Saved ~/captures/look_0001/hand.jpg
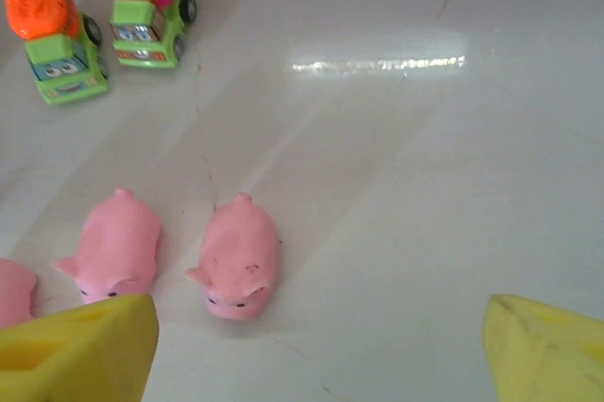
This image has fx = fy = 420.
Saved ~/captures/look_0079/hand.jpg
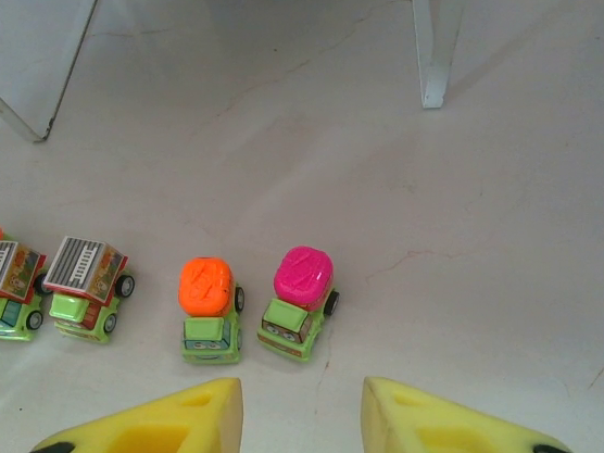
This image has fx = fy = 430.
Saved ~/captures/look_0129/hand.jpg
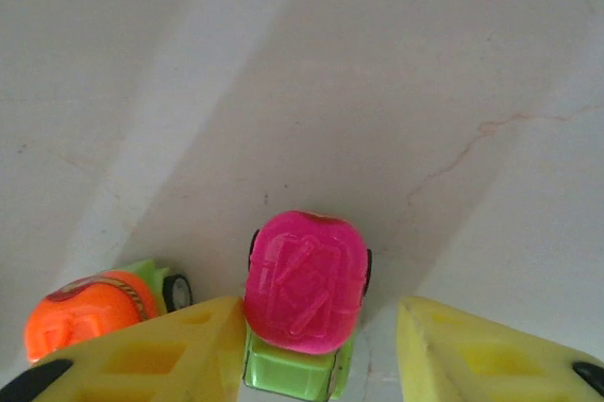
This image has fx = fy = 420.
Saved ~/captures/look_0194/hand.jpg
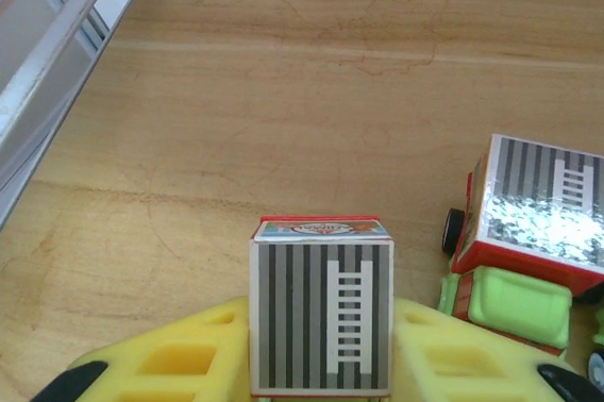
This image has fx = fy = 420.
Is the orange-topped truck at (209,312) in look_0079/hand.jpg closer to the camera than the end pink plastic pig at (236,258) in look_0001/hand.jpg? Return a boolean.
false
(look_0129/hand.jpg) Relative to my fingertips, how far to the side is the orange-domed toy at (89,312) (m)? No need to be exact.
0.05 m to the left
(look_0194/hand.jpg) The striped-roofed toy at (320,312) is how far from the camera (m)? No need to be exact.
0.08 m
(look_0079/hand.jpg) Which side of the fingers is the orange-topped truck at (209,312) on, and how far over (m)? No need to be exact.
0.04 m to the left
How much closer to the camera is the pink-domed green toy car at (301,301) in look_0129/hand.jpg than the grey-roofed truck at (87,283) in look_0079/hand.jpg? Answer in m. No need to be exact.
0.13 m
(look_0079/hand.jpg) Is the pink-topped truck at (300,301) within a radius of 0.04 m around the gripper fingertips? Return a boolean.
false
